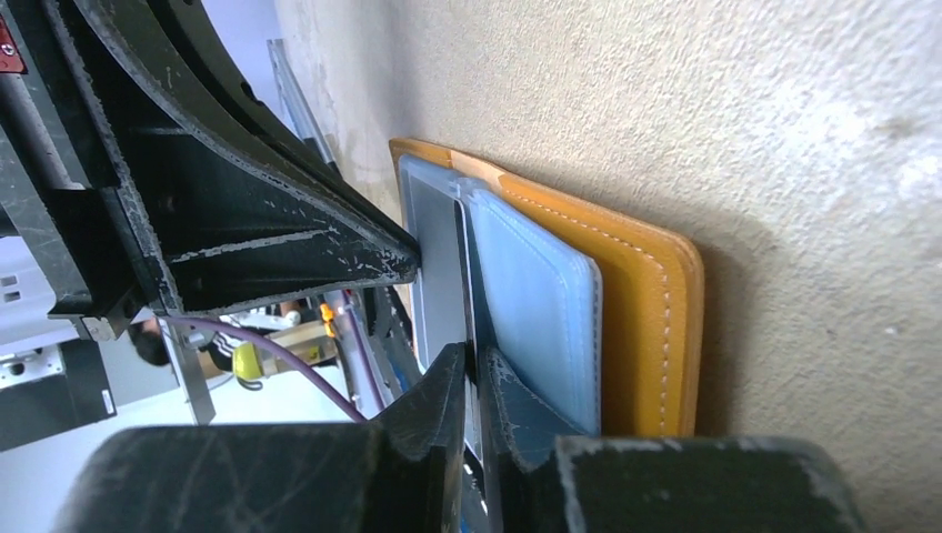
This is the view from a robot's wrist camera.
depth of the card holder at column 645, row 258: 0.07 meters
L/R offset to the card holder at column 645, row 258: right: 0.03 meters
